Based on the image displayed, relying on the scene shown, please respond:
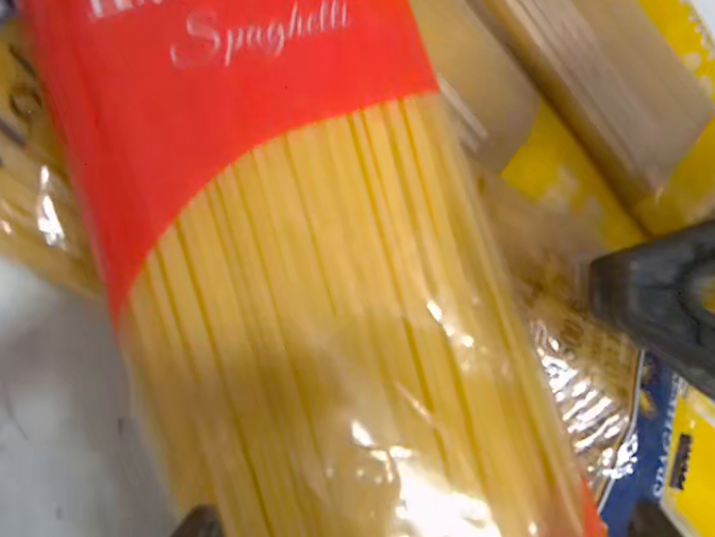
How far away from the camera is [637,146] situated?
269 millimetres

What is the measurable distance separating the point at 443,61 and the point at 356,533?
0.142 m

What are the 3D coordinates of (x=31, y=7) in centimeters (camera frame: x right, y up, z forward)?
(-6.3, 4.8, 14.0)

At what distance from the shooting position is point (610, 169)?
266 mm

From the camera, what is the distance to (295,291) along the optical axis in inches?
5.54

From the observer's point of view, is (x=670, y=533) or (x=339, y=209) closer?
(x=670, y=533)

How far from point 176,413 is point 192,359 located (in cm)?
1.0

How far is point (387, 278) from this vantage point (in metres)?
0.144

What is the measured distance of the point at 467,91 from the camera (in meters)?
0.231

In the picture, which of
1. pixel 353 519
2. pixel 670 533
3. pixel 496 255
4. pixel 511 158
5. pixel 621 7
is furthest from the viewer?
pixel 621 7

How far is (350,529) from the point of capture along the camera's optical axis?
0.461 ft

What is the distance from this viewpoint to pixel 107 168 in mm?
139

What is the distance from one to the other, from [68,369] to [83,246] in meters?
0.027

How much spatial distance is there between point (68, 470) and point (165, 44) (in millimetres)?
84

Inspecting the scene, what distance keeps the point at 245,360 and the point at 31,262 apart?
0.052 metres

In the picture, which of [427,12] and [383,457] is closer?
[383,457]

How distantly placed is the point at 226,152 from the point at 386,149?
0.105 ft

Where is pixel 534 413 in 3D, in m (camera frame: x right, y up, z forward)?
(0.037, -0.027, 0.153)

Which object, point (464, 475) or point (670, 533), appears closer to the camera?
point (670, 533)

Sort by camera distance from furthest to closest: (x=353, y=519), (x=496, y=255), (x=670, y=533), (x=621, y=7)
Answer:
(x=621, y=7) → (x=496, y=255) → (x=353, y=519) → (x=670, y=533)

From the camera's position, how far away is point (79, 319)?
0.172 meters

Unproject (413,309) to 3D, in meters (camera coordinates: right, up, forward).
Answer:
(0.012, -0.007, 0.145)

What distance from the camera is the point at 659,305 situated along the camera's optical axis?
0.465 feet
